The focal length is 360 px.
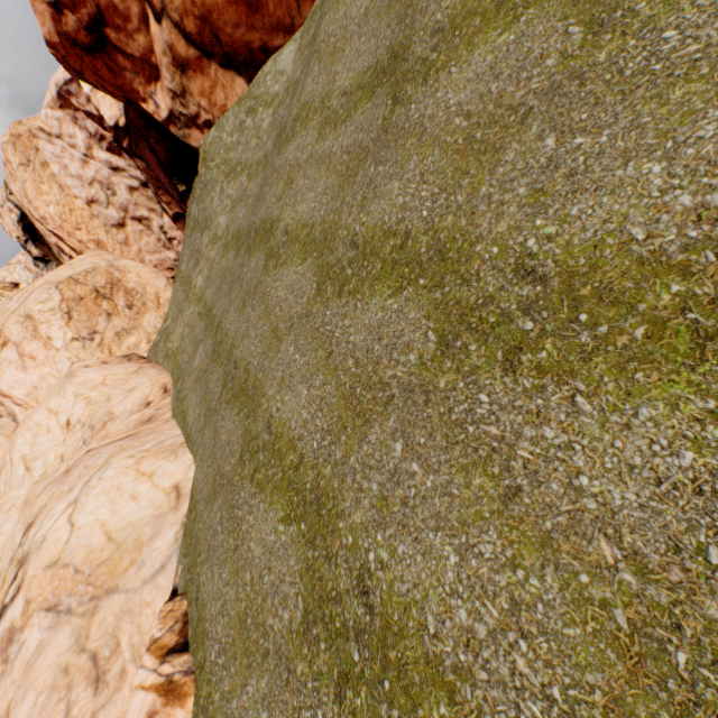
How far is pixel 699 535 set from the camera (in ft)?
6.07

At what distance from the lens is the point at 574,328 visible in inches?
101

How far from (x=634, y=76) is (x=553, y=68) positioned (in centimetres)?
84

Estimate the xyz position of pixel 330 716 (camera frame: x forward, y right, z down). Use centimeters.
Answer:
(303, -24, 302)

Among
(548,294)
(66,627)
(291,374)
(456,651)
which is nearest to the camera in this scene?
(456,651)

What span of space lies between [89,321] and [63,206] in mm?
42769

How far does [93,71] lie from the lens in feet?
69.6

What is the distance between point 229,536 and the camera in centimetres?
544

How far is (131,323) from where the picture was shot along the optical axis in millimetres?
23656

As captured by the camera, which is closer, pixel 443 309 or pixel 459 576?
pixel 459 576

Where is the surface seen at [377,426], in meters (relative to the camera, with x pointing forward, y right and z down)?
(3.72, 0.19, 0.70)

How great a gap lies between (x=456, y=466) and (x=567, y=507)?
32.5 inches

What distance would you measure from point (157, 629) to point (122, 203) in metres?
58.4

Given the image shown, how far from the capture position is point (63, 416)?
582 inches

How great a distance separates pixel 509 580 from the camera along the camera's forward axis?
234cm

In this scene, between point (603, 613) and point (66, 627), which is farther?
point (66, 627)

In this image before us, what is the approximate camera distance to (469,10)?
458 cm

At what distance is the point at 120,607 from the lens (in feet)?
24.0

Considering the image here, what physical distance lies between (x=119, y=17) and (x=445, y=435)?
26.9 m

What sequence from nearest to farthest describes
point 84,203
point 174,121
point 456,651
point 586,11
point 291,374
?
point 456,651
point 586,11
point 291,374
point 174,121
point 84,203

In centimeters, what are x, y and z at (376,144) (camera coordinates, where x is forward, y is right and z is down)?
(577, 28, -345)

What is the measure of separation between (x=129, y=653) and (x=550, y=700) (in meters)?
8.02

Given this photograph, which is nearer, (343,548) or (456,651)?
(456,651)
